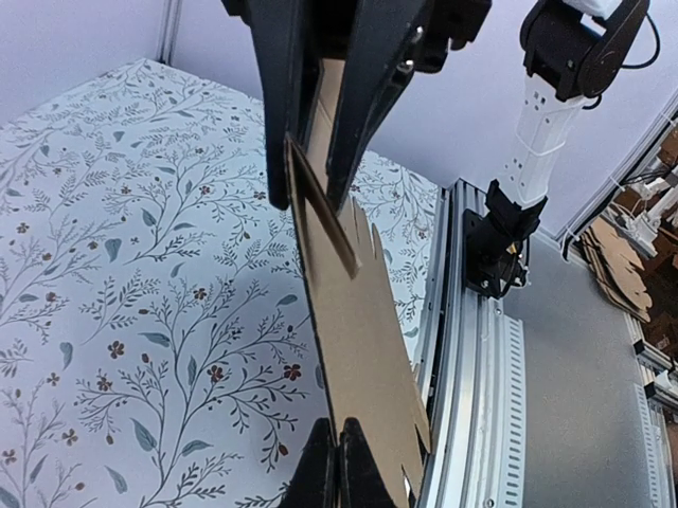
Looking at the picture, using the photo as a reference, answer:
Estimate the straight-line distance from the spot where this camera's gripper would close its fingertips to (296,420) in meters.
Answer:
0.234

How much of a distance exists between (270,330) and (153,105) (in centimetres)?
46.0

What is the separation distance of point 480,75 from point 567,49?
0.368 meters

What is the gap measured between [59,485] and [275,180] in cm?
29.6

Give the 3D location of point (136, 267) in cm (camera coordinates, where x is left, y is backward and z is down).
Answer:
(21.2, -34.3, 2.0)

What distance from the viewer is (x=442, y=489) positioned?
29.1 centimetres

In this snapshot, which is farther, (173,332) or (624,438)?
(624,438)

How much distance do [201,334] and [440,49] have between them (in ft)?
1.008

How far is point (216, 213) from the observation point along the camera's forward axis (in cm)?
43.4

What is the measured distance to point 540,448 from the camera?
0.353 meters

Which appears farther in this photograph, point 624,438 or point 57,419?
point 624,438

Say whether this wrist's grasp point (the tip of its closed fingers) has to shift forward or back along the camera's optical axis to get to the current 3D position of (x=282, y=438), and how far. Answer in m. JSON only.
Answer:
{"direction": "forward", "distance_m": 0.192}

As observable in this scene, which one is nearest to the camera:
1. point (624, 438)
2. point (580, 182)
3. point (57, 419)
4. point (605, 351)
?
point (57, 419)

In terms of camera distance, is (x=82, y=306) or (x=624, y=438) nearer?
(x=82, y=306)

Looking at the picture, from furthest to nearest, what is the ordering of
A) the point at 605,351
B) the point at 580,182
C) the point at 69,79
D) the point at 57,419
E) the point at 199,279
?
the point at 580,182
the point at 605,351
the point at 69,79
the point at 199,279
the point at 57,419

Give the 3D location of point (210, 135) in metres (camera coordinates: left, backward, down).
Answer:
(0.201, -0.537, -0.180)

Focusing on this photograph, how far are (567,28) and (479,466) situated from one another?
1.473ft

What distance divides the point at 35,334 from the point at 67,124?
1.209ft

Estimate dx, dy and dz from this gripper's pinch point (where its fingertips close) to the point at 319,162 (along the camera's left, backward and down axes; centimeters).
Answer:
(0.6, -3.1, -8.3)

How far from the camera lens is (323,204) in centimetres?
11.0

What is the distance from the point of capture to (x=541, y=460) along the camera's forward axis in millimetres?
341

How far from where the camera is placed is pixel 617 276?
69.1cm

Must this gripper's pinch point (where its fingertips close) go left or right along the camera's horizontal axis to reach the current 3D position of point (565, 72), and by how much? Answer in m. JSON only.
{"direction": "right", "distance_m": 0.213}

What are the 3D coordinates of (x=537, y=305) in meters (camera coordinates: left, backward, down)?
(-0.340, -0.540, 0.097)

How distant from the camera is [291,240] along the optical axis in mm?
449

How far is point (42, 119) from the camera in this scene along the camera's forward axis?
0.430 m

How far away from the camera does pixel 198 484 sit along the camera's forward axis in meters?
0.232
